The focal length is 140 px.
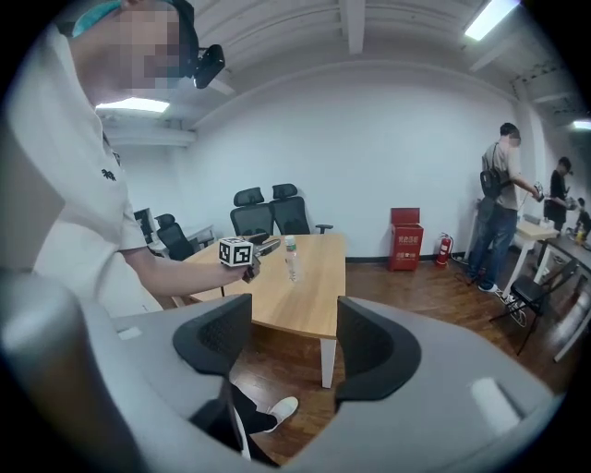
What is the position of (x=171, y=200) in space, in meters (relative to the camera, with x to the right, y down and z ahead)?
(-1.891, -0.522, 1.655)

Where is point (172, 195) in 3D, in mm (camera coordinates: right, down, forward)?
(-1893, -597, 1665)

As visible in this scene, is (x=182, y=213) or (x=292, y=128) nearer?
(x=292, y=128)

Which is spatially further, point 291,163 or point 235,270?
point 291,163

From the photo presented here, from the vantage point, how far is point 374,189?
129.1cm

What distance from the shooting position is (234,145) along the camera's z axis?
147.3 cm

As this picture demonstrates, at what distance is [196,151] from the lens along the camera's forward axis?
1.63m

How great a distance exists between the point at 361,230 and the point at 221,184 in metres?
1.85

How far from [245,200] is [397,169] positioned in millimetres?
1540

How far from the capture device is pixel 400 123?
3.198 feet

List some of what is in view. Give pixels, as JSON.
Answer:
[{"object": "bottle", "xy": [290, 259]}]

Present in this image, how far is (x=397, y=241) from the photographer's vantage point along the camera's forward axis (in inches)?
47.69

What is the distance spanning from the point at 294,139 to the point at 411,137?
1222 millimetres

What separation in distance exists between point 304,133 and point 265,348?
6.074 ft

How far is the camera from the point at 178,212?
183.6 centimetres

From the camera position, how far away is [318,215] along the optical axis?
151.7cm

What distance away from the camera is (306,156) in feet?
4.43

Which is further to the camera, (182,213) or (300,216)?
(182,213)
